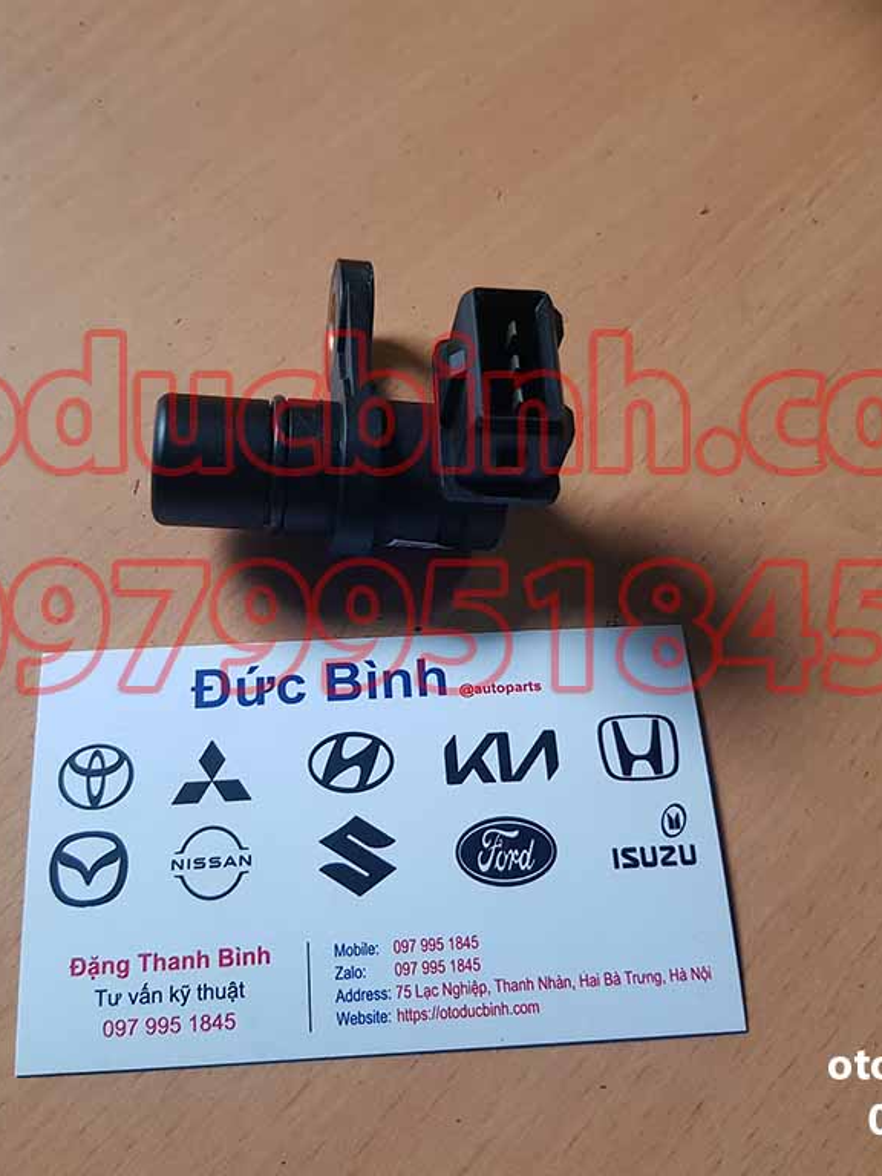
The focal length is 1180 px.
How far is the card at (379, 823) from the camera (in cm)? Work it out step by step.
Endpoints: (22, 882), (723, 846)
Actual span ≈ 9.2 cm
Span in the image = √((723 − 22)² + (882 − 846)²) = 702 px
Depth = focal length × actual span ÷ span in the image = 1180 × 9.2 ÷ 702 = 15.5 cm
